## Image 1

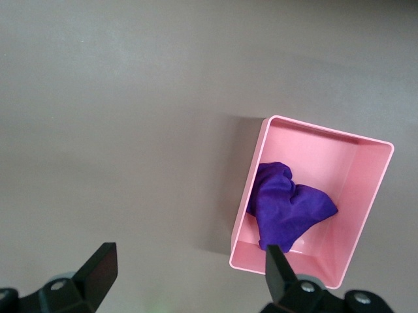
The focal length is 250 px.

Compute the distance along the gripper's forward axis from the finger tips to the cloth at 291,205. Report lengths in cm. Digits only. 37.1
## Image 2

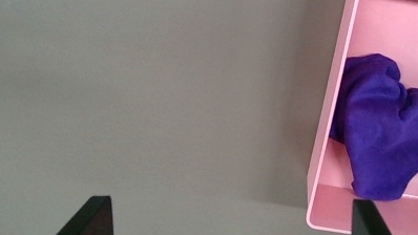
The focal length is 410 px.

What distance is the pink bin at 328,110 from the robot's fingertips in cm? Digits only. 34.7
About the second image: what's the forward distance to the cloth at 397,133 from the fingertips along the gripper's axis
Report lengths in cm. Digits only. 37.8
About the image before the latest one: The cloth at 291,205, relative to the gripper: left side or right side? right
